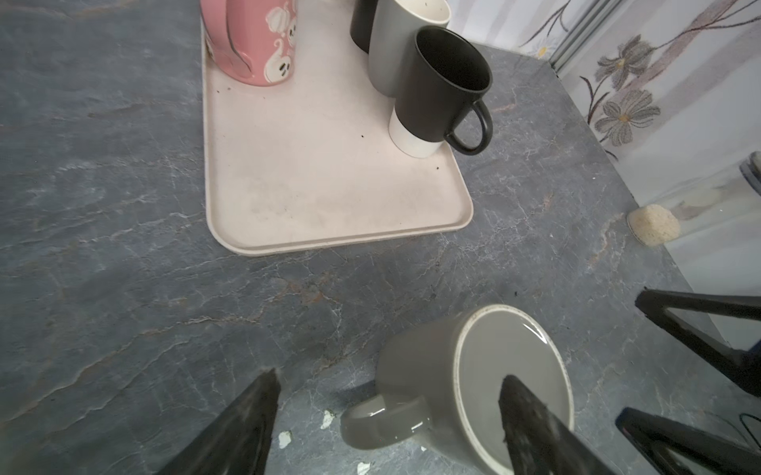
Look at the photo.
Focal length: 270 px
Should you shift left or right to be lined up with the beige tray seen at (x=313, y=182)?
Left.

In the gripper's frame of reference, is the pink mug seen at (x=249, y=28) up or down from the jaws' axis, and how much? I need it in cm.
Up 13.6 cm.

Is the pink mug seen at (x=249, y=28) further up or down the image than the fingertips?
Up.

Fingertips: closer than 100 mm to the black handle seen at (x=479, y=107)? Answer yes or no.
No.

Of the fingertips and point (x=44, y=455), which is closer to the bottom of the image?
Point (x=44, y=455).

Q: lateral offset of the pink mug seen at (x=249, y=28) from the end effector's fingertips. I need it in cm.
Left 12.1 cm.

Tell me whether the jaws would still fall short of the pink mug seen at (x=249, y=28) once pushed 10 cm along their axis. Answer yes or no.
Yes.

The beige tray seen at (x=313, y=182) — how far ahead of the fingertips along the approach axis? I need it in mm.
200 mm.

